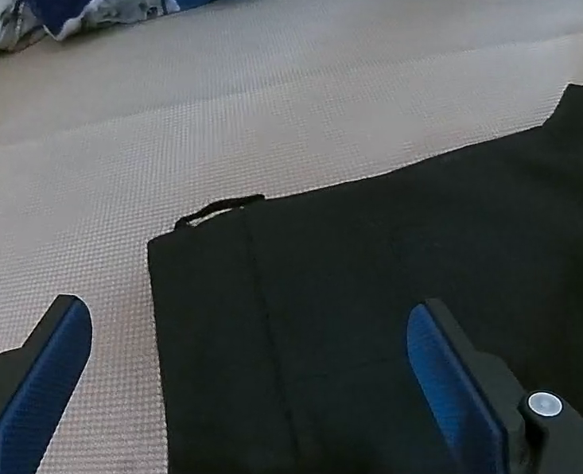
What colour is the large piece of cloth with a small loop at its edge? The cloth is black.
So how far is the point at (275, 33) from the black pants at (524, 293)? Roughly 313mm.
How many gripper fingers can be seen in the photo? Two fingers
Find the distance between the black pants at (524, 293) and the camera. Its depth is about 196mm.
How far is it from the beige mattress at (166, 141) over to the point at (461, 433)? It comes to 285mm.
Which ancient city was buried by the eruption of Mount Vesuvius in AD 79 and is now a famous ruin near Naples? The city was Pompeii.
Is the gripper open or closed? The gripper is open.
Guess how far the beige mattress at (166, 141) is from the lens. The beige mattress at (166, 141) sits about 324mm away.
